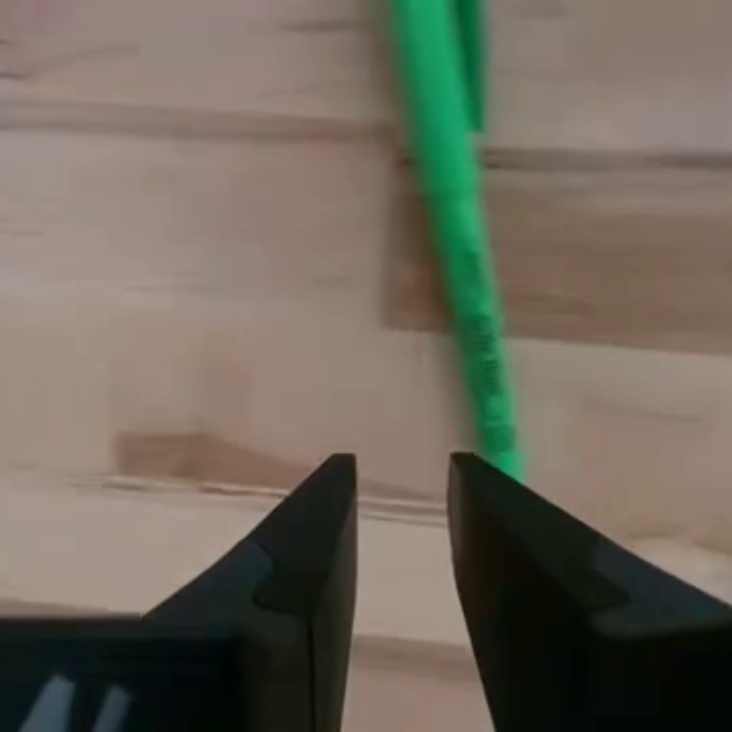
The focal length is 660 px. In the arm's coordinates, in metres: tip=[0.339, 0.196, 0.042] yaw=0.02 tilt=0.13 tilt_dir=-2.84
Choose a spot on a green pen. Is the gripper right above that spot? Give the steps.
Green pen: at (462, 267)
Where the gripper would land: (417, 368)
Offset right in the picture: about 0.009 m
Offset up in the picture: about 0.026 m
Picture right, in the arm's axes = (cos(yaw), sin(yaw)) = (cos(0.02), sin(0.02)) = (1.000, 0.020)
Picture up, in the arm's axes = (-sin(yaw), cos(yaw)) = (-0.020, 1.000)
Move = offset right * picture right + offset up * picture up = 0.009 * (1.000, 0.020) + 0.026 * (-0.020, 1.000) = (0.008, 0.026) m
New position = tip + move = (0.339, 0.196) + (0.008, 0.026) = (0.347, 0.222) m
Distance to move = sqrt(0.008^2 + 0.026^2) = 0.027 m
Lined up (within 0.02 m)? 0.027 >= 0.02, so no
